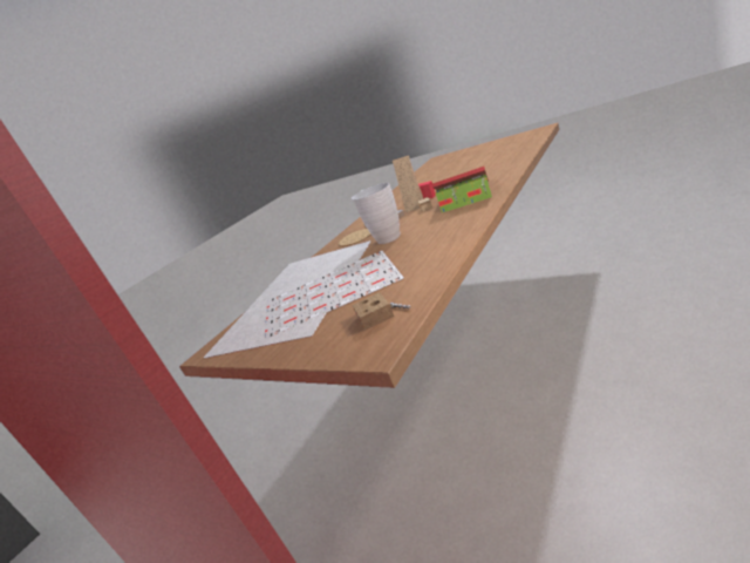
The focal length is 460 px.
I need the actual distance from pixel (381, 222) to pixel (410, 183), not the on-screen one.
25.6cm
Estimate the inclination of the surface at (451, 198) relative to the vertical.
0°
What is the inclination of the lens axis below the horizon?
22°
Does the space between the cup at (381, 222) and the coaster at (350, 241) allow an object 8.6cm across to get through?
nope
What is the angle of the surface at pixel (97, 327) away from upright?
0°
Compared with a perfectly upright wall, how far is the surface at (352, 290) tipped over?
90°
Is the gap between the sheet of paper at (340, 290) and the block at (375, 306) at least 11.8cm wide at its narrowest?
nope
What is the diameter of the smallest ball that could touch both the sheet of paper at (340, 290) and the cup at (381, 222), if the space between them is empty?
4.6cm
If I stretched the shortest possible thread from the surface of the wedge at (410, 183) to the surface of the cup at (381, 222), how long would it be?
15.8cm
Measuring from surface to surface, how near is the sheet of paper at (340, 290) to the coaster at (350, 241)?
14.8cm
